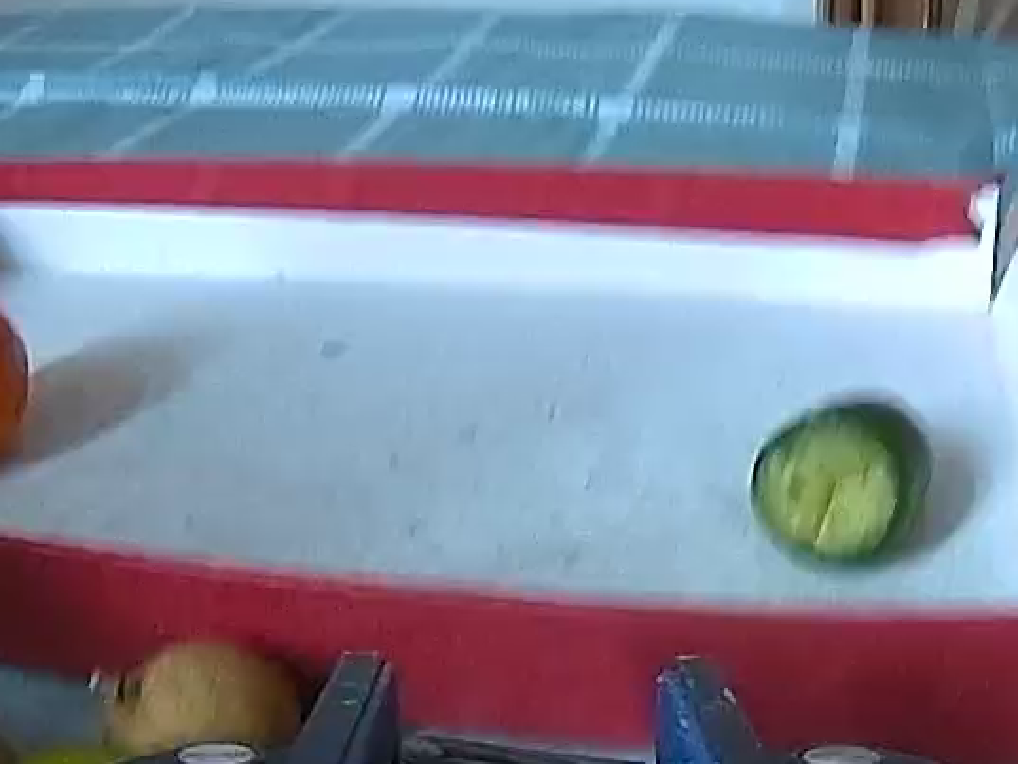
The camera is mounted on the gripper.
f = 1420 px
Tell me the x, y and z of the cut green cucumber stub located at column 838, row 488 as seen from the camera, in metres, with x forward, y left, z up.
[0.259, -0.058, -0.025]
